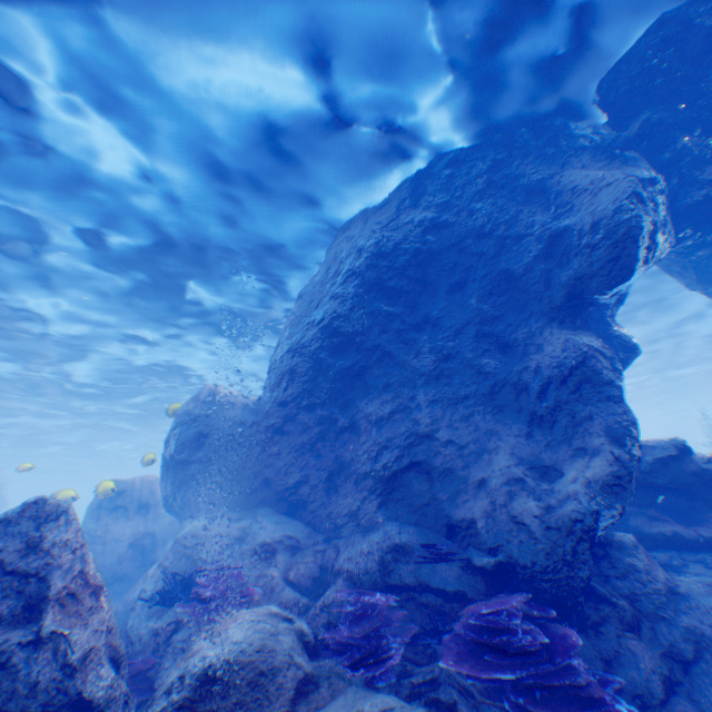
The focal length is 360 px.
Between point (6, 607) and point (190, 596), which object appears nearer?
point (6, 607)

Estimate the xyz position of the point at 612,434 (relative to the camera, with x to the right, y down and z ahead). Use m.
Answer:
(4.59, 1.41, 6.38)

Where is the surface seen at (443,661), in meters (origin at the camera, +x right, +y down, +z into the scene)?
(1.10, 3.84, 4.48)

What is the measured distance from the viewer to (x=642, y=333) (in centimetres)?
2184

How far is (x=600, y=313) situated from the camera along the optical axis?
29.3ft

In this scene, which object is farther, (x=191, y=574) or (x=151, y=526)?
(x=151, y=526)

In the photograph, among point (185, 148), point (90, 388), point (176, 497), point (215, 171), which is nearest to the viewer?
point (185, 148)

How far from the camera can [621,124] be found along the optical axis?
8.24 m

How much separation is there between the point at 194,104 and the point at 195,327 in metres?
10.2

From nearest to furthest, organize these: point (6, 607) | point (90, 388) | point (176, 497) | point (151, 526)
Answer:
point (6, 607) → point (176, 497) → point (151, 526) → point (90, 388)

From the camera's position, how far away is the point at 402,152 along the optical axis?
9.04 meters

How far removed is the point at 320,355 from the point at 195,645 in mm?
5977

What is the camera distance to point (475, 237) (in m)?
8.73

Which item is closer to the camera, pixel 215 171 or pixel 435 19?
pixel 435 19

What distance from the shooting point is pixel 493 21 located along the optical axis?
6.71m

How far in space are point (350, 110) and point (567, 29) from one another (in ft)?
14.6

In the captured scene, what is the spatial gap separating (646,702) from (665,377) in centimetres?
3677

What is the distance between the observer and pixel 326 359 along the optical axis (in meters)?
9.05

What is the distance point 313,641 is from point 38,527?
14.0 feet

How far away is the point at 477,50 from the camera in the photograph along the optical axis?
7121mm

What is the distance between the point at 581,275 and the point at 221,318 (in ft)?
43.9

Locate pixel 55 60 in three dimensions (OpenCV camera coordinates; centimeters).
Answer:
(-559, -549, 661)

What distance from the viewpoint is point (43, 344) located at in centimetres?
1614
